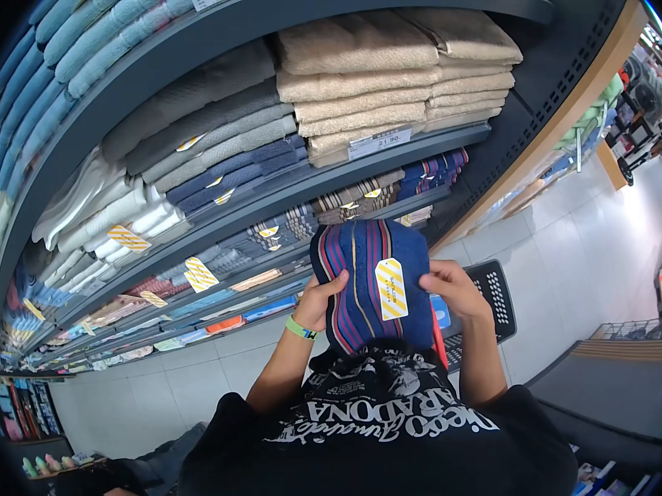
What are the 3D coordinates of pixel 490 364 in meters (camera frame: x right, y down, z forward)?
(0.259, 0.193, 0.325)

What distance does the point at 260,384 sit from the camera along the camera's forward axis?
37.9 cm

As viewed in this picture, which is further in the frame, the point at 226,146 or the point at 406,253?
the point at 406,253

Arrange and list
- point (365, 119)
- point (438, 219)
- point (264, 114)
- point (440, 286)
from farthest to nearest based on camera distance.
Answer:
point (438, 219), point (440, 286), point (365, 119), point (264, 114)

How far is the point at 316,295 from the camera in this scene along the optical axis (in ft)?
1.292

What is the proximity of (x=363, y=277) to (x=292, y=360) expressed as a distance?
0.620 feet

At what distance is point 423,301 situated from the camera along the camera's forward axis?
342 mm

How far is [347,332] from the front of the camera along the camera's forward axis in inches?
15.93

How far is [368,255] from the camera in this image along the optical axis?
374 millimetres

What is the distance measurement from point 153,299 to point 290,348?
1.344 ft

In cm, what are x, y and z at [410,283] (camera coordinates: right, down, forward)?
(11.1, 5.0, 34.1)

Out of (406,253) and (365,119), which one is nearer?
(365,119)

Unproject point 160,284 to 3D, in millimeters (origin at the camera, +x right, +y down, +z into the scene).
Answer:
(-408, 85, 502)

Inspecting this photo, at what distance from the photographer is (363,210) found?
56.6 centimetres

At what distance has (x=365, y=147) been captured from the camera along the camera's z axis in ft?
1.110

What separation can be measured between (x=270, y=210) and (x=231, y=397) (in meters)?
0.327

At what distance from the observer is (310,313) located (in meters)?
0.400

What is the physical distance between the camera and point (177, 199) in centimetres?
30.6

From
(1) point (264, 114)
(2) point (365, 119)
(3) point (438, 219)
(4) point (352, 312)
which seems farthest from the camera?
(3) point (438, 219)

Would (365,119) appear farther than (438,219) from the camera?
No

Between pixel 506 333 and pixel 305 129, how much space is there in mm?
1198

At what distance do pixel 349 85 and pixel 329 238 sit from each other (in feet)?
0.814

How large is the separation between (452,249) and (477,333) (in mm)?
1252
